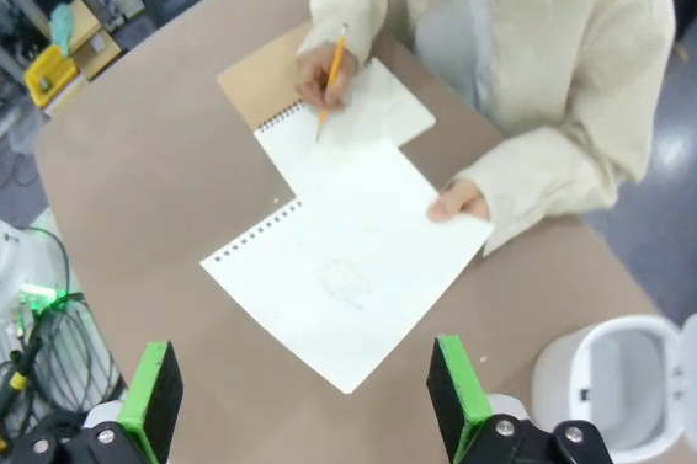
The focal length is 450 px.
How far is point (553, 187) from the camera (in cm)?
46.1
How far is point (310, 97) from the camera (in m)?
0.555
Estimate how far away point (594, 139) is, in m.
0.452
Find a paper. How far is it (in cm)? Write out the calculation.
Location: (382, 112)
Opposite edges: (276, 167), (408, 90)
Size in pixels = sqrt((408 - 276)^2 + (167 - 90)^2) = 153 px
Actual size ≈ 21.0 cm
Depth = focal length * actual size / size in pixels = 450 * 21.0 / 153 = 61.8 cm
